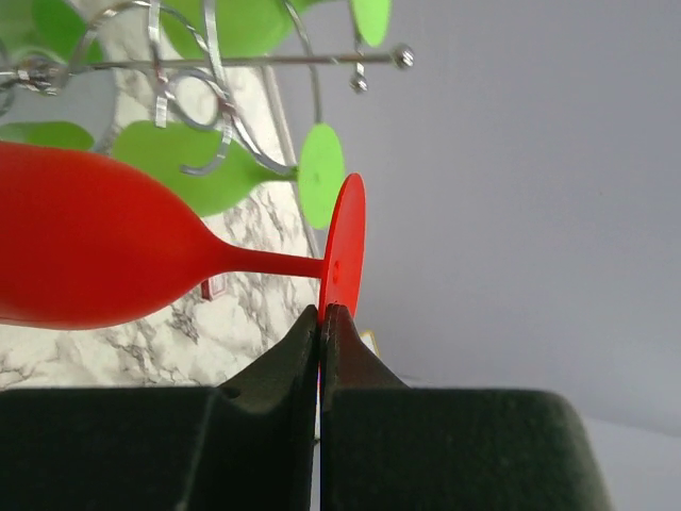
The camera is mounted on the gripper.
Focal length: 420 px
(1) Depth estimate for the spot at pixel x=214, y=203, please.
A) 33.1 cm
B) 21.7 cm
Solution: A
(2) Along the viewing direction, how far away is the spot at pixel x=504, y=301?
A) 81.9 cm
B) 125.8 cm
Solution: A
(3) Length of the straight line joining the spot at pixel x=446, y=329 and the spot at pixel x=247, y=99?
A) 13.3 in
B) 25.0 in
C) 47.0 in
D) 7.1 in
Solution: B
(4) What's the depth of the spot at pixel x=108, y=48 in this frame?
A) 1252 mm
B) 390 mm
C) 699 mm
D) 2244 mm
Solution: B
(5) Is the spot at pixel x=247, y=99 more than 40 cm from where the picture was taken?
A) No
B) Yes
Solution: B
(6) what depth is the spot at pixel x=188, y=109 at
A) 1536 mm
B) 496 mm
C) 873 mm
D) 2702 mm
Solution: B
